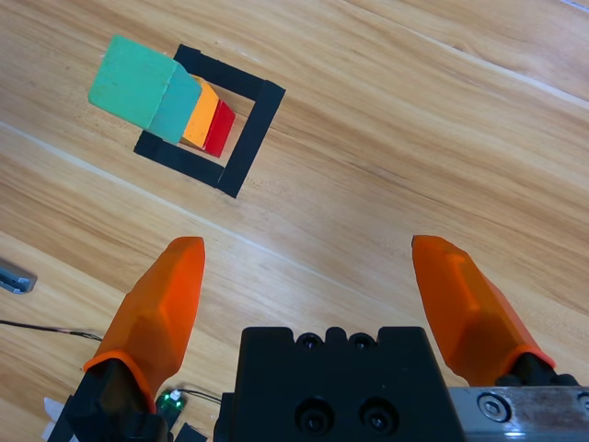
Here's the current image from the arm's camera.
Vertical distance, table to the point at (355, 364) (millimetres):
234
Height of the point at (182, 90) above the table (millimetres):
106
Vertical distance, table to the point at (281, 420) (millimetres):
245
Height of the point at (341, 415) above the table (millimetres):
244
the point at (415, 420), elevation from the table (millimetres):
244
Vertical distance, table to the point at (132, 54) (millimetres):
120
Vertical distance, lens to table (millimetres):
309
